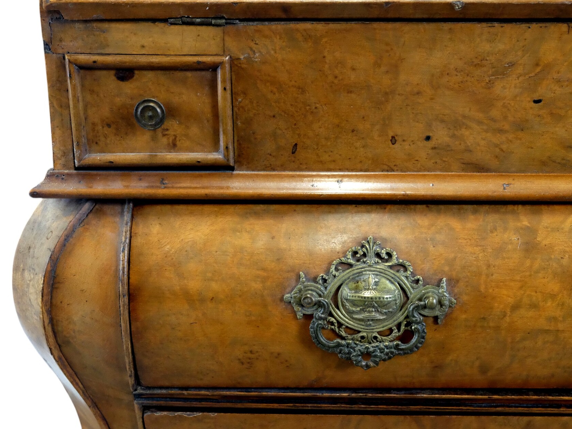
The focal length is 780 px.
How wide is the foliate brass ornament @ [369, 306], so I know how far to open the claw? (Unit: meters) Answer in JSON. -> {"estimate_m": 0.121}
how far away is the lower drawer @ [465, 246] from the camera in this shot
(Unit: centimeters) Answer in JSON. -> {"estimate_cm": 57.3}
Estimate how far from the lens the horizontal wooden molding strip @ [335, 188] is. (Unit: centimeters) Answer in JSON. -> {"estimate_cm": 57.3}
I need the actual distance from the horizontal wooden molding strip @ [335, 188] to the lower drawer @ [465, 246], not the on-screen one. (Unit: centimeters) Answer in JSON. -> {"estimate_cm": 10.4}
